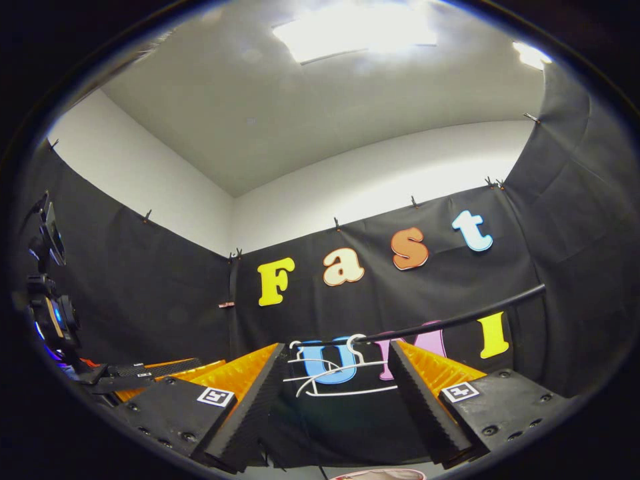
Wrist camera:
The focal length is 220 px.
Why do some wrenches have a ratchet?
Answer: A ratchet lets you keep turning a fastener without taking the wrench off between strokes.
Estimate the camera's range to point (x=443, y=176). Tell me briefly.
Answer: Depth: 170 cm.
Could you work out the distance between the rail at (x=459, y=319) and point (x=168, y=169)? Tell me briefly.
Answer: approx 269 cm
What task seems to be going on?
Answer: Handling hangers on a rail
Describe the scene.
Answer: A gripper with two black and orange jaws points toward white hangers on a dark rail. Behind it, black cloth covers the lower walls and holds colorful letters reading "Fast UMI". Bright lights shine from the ceiling above.
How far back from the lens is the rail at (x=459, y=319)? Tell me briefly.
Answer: 26 cm from the camera.
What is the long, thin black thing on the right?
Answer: A hanging rail
